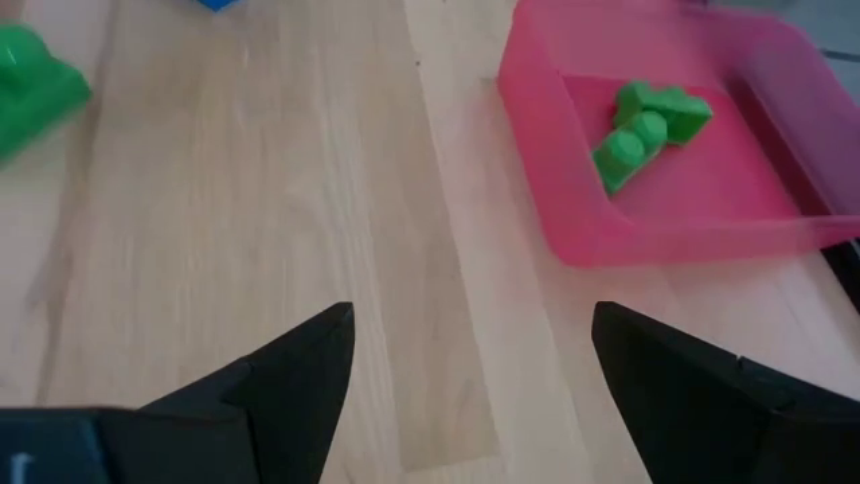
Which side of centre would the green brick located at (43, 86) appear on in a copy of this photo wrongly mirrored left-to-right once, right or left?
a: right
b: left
a
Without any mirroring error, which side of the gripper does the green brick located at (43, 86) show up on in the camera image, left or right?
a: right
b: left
b
